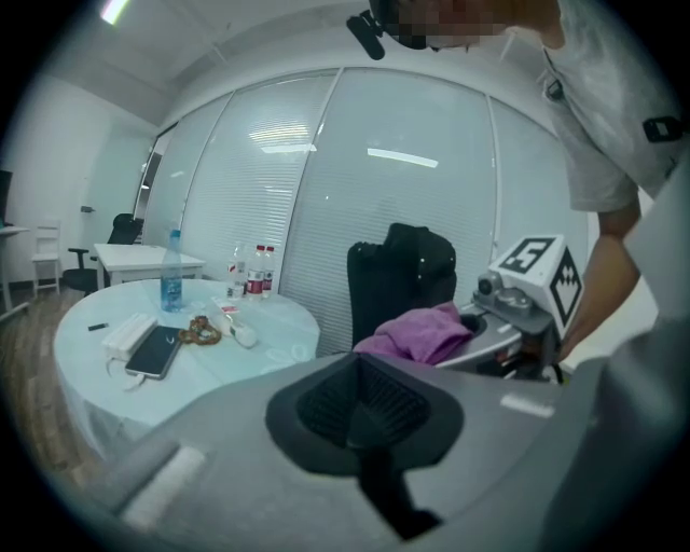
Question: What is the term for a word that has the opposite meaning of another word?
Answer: Such a word is called an antonym.

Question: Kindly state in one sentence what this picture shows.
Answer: The picture shows a wide-angle view of an office-like room with a round table of everyday items, a person on the right, and grey gripper equipment in the foreground.

Question: For this image, determine the depth of the cloth at [415, 335]. I need it in m.
Answer: 0.124

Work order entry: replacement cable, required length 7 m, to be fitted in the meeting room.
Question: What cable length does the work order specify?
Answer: 7 m

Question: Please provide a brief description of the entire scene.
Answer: The photograph shows an indoor room with glass partitions and blinds, seen through a wide-angle lens. A round table on the left holds several bottles, a smartphone and other small items, while a person in a light-coloured shirt stands on the right beside a device bearing a cube with black-and-white markers. Grey equipment with a dark, ribbed part occupies the foreground.

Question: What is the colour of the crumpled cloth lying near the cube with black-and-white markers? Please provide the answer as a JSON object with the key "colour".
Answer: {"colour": "purple"}

